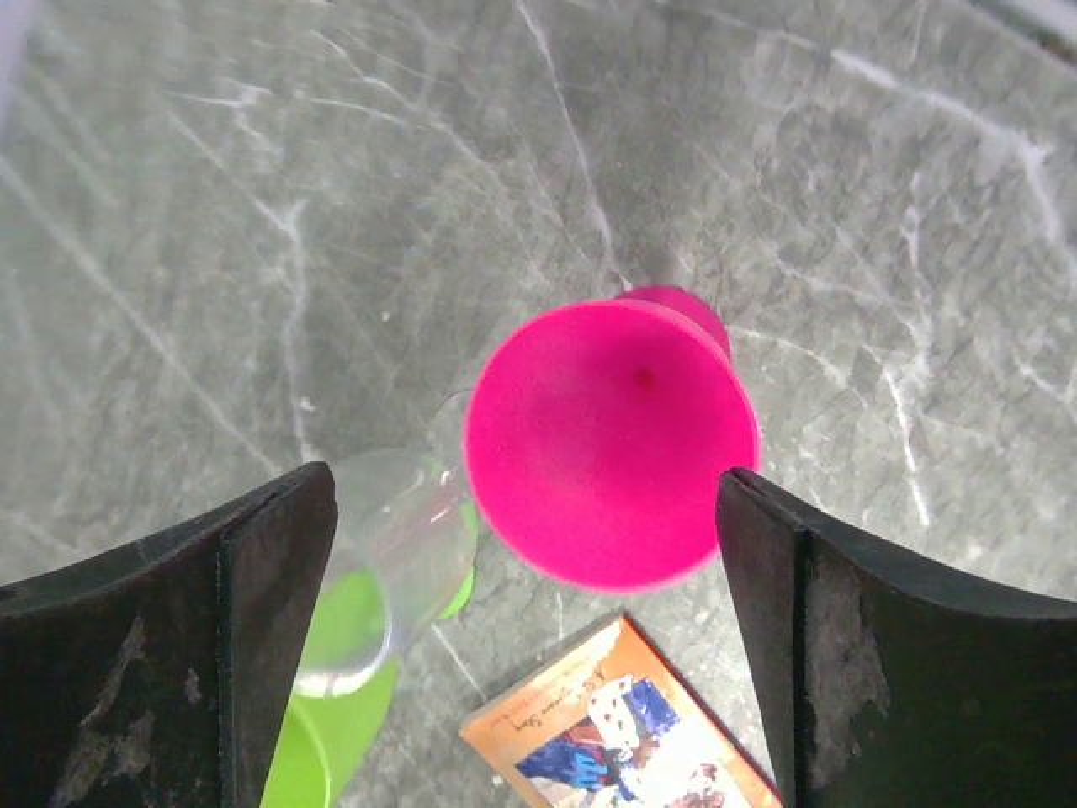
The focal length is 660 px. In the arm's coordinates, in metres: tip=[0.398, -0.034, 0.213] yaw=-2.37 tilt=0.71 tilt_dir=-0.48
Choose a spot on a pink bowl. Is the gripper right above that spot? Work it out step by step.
Pink bowl: at (611, 416)
Going straight down, the gripper lands at: (624, 377)
Offset right in the picture ≈ -0.003 m
Offset up in the picture ≈ -0.013 m
Picture right, in the arm's axes = (cos(yaw), sin(yaw)) = (cos(-2.37), sin(-2.37)) = (-0.717, -0.697)
Picture up, in the arm's axes = (-sin(yaw), cos(yaw)) = (0.697, -0.717)
Move = offset right × picture right + offset up × picture up = -0.003 × (-0.717, -0.697) + (-0.013) × (0.697, -0.717) = (-0.007, 0.011) m
Target = tip + move = (0.398, -0.034) + (-0.007, 0.011) = (0.391, -0.023) m
Distance to move = √((-0.007)² + 0.011²) = 0.013 m
Lined up (within 0.02 m)? 0.013 < 0.02, so yes
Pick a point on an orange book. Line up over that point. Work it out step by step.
Orange book: at (603, 731)
Going straight down, the gripper lands at: (624, 377)
Offset right in the picture ≈ -0.016 m
Offset up in the picture ≈ -0.223 m
Picture right, in the arm's axes = (cos(yaw), sin(yaw)) = (cos(-2.37), sin(-2.37)) = (-0.717, -0.697)
Picture up, in the arm's axes = (-sin(yaw), cos(yaw)) = (0.697, -0.717)
Move = offset right × picture right + offset up × picture up = -0.016 × (-0.717, -0.697) + (-0.223) × (0.697, -0.717) = (-0.144, 0.171) m
Target = tip + move = (0.398, -0.034) + (-0.144, 0.171) = (0.254, 0.137) m
Distance to move = √((-0.144)² + 0.171²) = 0.224 m
Lined up to begin with (within 0.02 m)? 0.224 ≥ 0.02, so no
